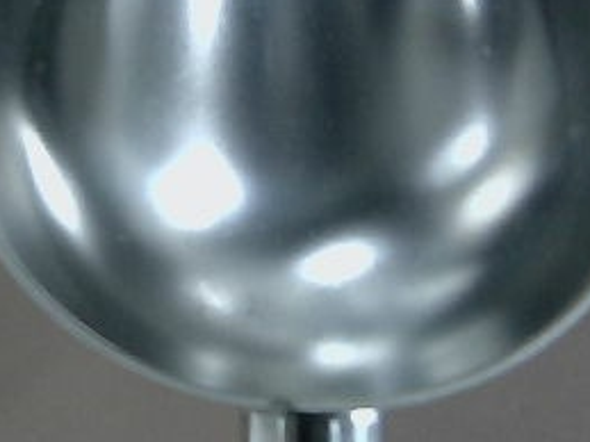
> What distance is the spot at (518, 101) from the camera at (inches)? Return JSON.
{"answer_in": 5.7}
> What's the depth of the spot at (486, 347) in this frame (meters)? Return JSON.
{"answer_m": 0.138}
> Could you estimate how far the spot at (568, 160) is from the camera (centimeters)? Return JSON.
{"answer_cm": 14.5}
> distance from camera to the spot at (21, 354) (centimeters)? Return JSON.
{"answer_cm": 29.9}
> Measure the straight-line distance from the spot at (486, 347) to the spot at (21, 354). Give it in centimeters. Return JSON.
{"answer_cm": 19.3}
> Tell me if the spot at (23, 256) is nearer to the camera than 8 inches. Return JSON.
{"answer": true}
